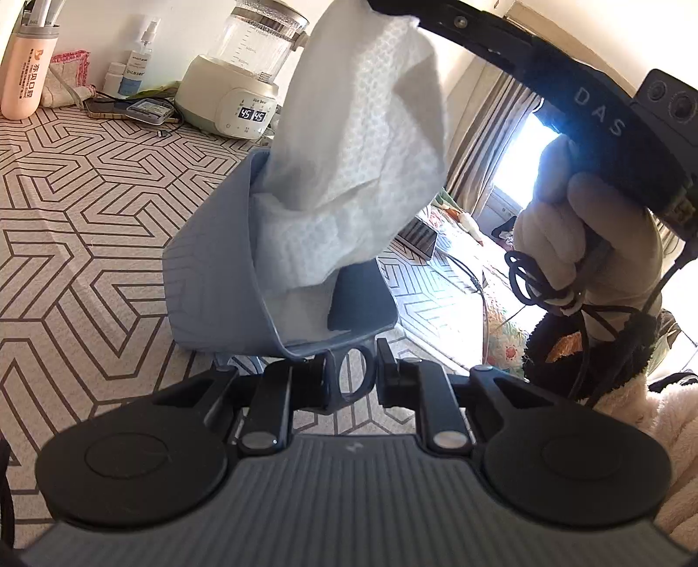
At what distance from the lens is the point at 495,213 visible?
251.9 cm

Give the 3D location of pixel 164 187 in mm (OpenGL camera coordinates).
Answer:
(-183, 80, -272)

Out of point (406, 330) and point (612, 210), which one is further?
point (406, 330)

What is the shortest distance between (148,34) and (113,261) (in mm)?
441

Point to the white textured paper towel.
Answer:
[363, 144]

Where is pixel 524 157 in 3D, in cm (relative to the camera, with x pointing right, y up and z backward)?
(139.8, 92.1, -229.9)

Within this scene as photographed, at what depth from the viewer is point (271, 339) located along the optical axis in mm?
96

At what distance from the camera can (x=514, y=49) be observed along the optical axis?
78 mm

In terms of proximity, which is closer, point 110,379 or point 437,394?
point 437,394

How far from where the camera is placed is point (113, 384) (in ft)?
0.395

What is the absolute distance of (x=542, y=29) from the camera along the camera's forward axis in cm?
187.4

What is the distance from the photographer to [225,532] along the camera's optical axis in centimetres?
3.6

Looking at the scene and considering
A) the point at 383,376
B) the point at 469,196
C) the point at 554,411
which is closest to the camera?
the point at 554,411

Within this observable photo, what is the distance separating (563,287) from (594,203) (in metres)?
0.055

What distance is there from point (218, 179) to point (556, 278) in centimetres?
34.3

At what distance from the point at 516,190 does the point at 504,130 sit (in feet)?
1.686

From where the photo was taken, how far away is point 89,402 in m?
0.105

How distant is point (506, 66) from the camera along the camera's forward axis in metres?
0.083
